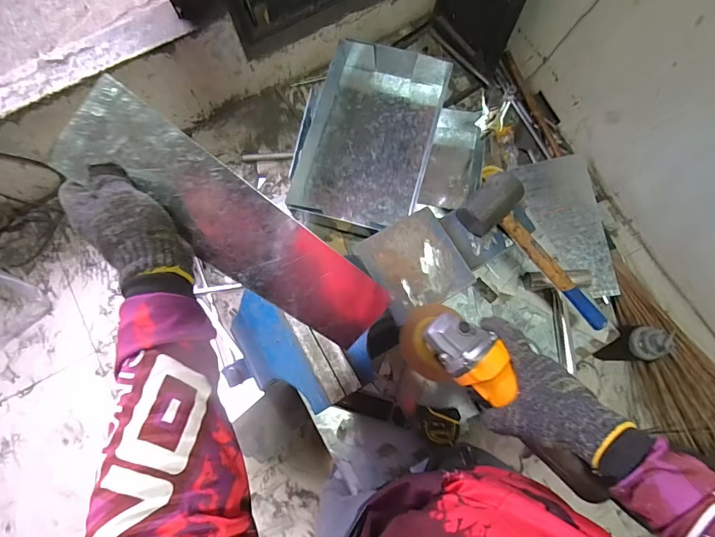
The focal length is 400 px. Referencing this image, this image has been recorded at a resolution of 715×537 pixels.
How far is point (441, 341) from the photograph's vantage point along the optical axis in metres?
0.49

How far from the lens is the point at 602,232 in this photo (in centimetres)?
132.9

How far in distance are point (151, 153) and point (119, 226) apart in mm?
86

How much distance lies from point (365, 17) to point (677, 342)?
1.46 metres

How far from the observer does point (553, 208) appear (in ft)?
4.60

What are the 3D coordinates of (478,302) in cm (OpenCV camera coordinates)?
(24.5, 6.9, 82.2)

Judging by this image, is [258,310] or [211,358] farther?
[258,310]

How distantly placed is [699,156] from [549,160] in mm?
433

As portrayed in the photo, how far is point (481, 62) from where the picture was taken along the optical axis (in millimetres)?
1485

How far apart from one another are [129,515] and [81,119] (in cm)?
32.2

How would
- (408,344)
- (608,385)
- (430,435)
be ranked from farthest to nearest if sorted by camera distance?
(608,385), (430,435), (408,344)

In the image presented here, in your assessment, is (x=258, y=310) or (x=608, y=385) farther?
(x=608, y=385)

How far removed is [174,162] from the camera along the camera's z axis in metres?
0.40

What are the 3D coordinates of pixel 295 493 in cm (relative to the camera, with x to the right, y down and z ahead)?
(-19.0, 68.4, 122.9)

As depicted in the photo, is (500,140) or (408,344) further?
(500,140)

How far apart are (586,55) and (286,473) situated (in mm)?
1575

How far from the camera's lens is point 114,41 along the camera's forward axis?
1.15 meters

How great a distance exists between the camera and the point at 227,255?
17.74 inches

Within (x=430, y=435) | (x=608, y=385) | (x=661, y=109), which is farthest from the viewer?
(x=608, y=385)

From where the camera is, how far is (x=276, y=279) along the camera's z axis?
47.9cm

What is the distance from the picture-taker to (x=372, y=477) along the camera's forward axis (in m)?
0.75

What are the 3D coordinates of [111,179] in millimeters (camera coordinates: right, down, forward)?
(-221, -80, 364)

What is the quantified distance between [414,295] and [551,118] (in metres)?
1.19
